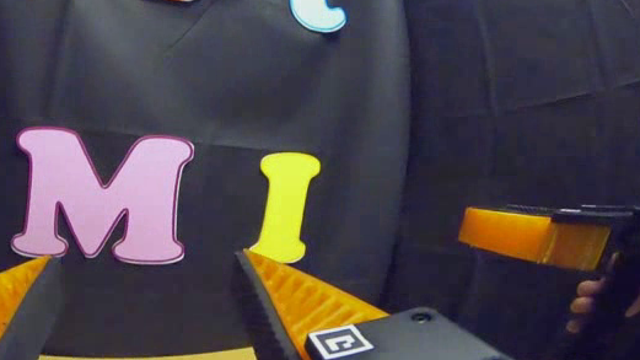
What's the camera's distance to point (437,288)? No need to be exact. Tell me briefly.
Point (437,288) appears at a camera distance of 767 millimeters.
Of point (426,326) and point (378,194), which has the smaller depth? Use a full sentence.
Of point (426,326) and point (378,194), the shallower in depth is point (426,326).
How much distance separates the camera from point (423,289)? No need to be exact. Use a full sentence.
As far as I can tell, point (423,289) is 782 millimeters from the camera.
